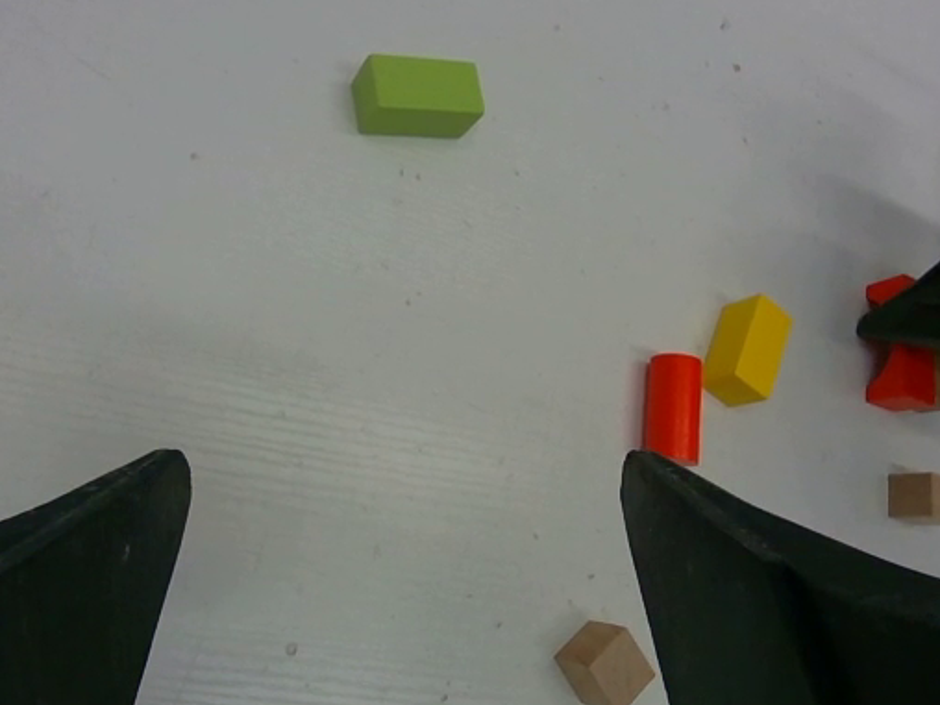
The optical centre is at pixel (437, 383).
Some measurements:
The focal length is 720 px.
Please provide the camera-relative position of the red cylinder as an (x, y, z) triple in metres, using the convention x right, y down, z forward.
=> [0.109, -0.005, 0.330]
